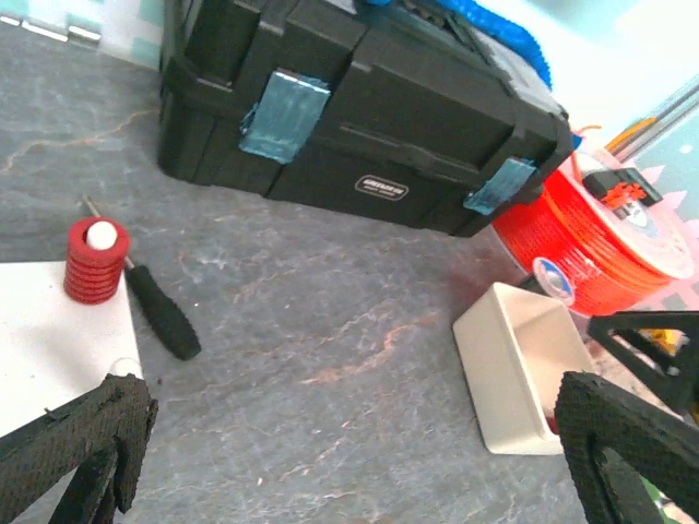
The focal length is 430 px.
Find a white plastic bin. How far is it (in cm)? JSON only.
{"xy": [528, 337], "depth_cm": 46.6}
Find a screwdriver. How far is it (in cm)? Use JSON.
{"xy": [170, 326], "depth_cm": 28.7}
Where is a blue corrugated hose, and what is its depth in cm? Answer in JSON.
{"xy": [506, 32], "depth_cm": 52.6}
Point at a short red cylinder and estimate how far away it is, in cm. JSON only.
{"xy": [93, 270], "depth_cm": 23.5}
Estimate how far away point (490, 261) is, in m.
0.574
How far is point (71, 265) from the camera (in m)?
0.238
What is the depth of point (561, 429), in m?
0.096
